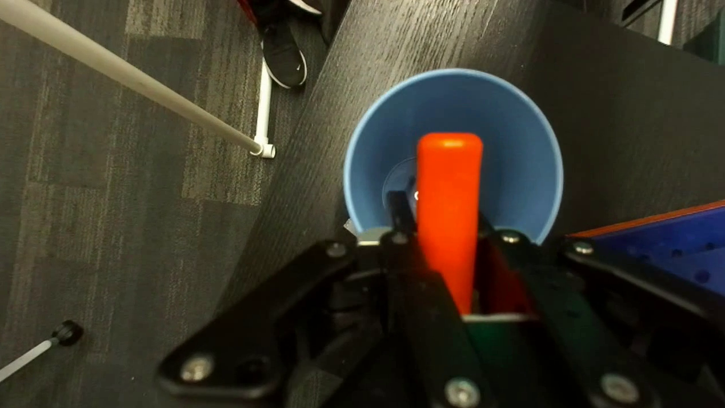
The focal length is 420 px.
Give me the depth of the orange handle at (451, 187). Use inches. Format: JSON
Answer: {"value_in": 5.3}
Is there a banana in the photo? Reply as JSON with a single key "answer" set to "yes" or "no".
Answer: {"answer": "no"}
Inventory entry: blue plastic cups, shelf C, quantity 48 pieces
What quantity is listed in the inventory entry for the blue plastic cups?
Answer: 48 pieces
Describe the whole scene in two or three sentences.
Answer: A black gripper holds a bright orange object over a round blue container on a dark wood-grain table. Part of a blue object with an orange edge shows at the right. To the left are a patterned grey carpet, some white poles and a person's dark shoe with a white sole.
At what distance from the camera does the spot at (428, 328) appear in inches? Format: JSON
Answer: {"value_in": 3.2}
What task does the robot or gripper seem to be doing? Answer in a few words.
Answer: Placing an orange object into a blue container
